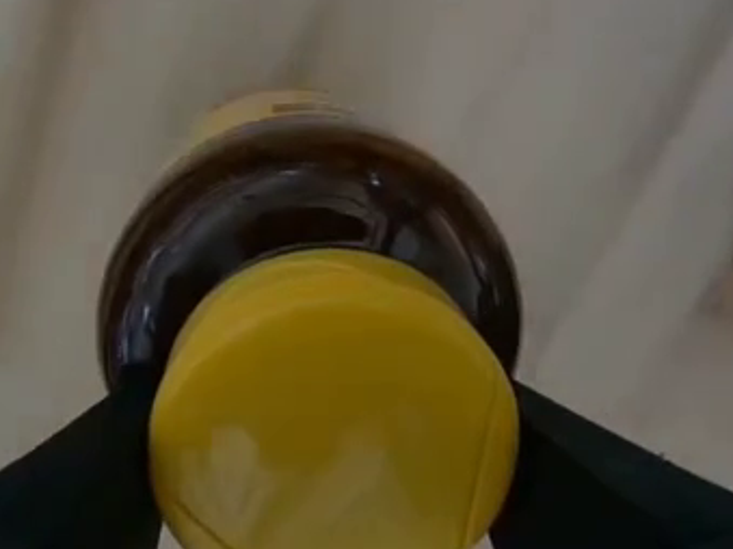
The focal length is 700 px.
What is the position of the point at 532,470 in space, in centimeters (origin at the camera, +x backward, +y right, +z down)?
(-8.8, 2.0, 2.4)

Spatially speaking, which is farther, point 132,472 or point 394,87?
point 394,87

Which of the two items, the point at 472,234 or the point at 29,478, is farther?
the point at 472,234

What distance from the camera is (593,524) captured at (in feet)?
0.252

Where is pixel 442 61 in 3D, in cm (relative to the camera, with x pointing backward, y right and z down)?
(-25.4, 2.5, -7.5)

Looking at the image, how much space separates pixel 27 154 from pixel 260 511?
20.3cm

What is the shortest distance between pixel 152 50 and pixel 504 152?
0.132 m

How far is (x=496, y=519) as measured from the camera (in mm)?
95

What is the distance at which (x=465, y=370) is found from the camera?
0.084 metres

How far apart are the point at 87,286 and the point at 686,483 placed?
0.229m

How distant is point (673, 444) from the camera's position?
32.0 cm

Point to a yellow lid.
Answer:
(323, 426)

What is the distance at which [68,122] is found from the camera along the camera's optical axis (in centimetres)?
23.8

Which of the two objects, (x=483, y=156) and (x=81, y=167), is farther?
(x=483, y=156)

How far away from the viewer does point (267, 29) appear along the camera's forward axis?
0.241 m

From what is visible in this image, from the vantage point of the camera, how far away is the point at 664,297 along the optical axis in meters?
0.297

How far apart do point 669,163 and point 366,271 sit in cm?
22.7

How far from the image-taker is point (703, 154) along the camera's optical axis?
0.280 metres
